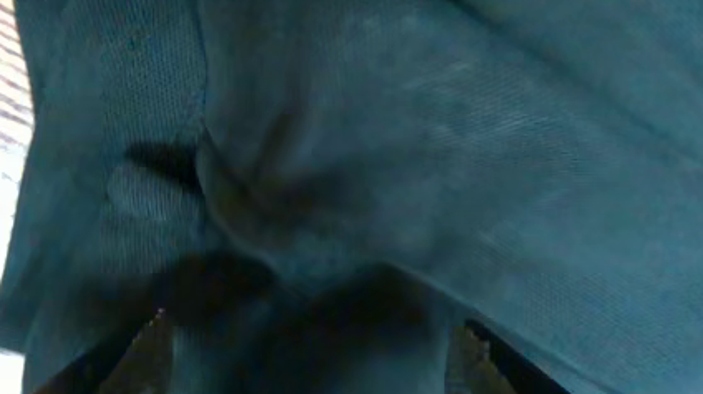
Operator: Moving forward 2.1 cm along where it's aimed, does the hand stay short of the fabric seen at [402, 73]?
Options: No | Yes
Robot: Yes
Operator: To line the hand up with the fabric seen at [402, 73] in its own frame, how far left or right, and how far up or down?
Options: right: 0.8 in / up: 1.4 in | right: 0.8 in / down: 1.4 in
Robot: right: 0.8 in / up: 1.4 in
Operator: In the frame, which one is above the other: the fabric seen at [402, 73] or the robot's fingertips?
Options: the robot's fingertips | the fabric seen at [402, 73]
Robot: the fabric seen at [402, 73]
